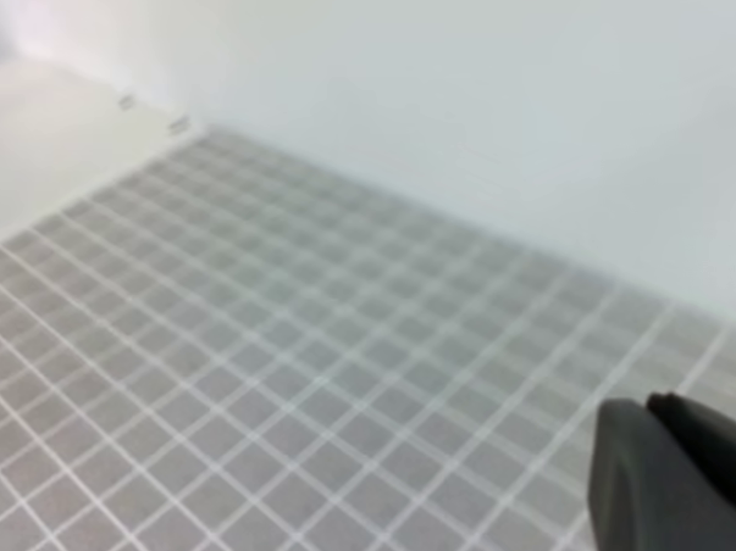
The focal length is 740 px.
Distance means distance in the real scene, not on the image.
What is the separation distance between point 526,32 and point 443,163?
17.0cm

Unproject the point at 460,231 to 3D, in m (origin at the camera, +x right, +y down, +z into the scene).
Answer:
(0.099, -0.047, 0.796)

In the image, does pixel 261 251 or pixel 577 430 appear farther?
pixel 261 251

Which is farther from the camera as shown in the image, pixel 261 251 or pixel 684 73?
pixel 261 251

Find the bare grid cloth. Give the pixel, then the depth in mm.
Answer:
[282,390], 622 mm

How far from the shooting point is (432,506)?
1.694ft

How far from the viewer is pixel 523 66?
62.5 cm

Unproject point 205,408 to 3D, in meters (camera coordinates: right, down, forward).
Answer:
(-0.135, 0.111, 0.612)

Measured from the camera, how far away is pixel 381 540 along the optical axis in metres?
0.50

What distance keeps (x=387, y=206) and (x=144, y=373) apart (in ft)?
1.10

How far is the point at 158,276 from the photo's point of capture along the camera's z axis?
77.7 centimetres

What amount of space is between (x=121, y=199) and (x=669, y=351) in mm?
644

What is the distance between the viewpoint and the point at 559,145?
25.29 inches

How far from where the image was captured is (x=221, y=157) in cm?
98.0

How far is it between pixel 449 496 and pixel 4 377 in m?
0.42

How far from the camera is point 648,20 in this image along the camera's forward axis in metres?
0.54

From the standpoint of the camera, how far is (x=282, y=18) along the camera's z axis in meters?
0.80

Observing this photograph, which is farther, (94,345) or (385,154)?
(385,154)
